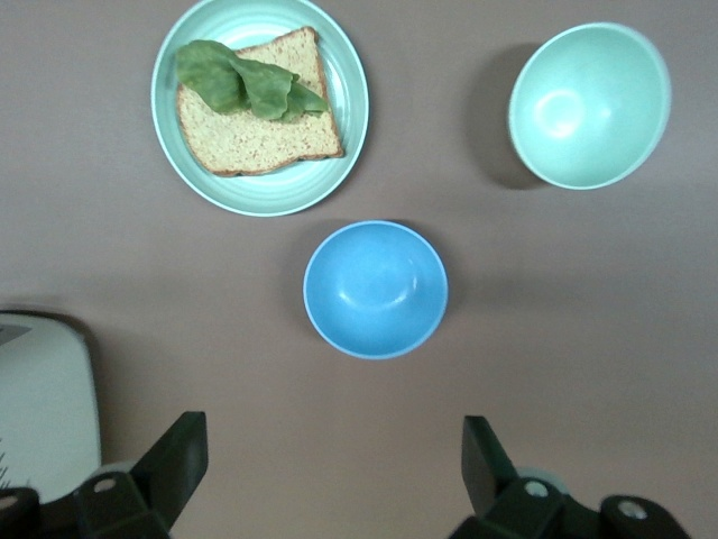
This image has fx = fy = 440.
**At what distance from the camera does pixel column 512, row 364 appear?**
48.4 cm.

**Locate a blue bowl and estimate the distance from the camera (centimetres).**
column 376, row 288, 45.5 cm

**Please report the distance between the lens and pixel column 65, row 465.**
42.8 cm from the camera.

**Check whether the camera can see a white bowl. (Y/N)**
N

